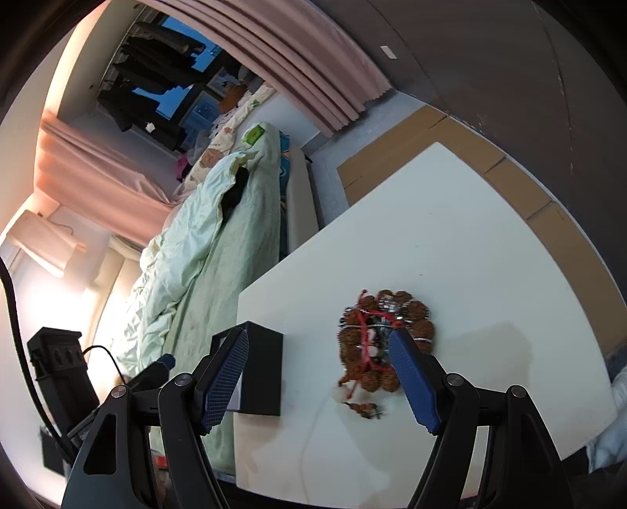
[request] What is the depth value of the box at (x=262, y=364) in centimeters?
[reply] ~27.6 cm
[request] Give me the range from the camera to the spot at pixel (x=170, y=201). Report lengths in centimeters.
[reply] ~173.3 cm
[request] For the spot at pixel (x=424, y=166) and the spot at pixel (x=194, y=114), whose distance to the camera is larger?
[reply] The spot at pixel (x=194, y=114)
[request] Camera-to-spot at pixel (x=401, y=234) range in centimeters?
[reply] ~25.5 cm
[request] What depth does the camera see the spot at pixel (x=355, y=453) at in centimeters?
[reply] ~17.4 cm
